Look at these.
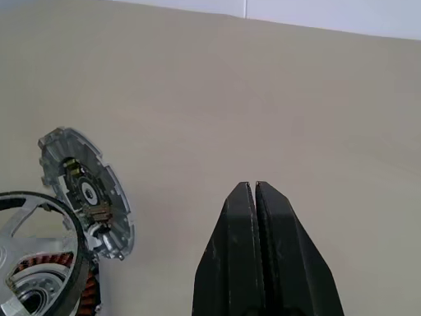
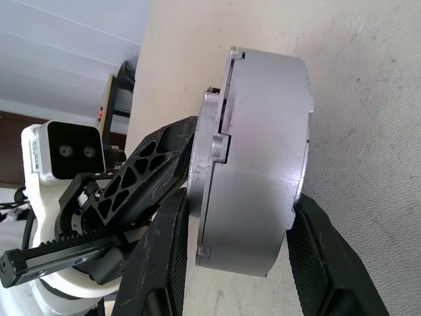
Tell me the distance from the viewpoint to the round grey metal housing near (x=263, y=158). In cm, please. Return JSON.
{"estimate_cm": 7.4}

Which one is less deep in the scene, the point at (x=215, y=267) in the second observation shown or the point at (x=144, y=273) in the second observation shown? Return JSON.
{"estimate": "point at (x=144, y=273) in the second observation shown"}

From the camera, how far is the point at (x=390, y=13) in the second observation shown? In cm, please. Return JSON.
{"estimate_cm": 11.5}

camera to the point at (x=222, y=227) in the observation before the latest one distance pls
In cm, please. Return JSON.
{"estimate_cm": 7.8}

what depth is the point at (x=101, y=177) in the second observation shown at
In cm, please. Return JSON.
{"estimate_cm": 15.1}

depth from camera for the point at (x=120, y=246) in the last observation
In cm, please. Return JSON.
{"estimate_cm": 12.9}

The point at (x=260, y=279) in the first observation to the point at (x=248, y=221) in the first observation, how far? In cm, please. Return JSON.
{"estimate_cm": 1.5}

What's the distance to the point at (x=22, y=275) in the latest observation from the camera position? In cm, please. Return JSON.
{"estimate_cm": 10.1}

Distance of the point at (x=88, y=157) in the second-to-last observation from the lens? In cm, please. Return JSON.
{"estimate_cm": 18.3}

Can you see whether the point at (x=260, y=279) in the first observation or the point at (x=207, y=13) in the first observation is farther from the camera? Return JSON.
{"estimate": "point at (x=207, y=13) in the first observation"}

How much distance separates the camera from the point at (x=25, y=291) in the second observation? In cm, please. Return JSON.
{"estimate_cm": 17.6}

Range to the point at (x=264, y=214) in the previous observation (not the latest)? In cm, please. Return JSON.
{"estimate_cm": 7.8}

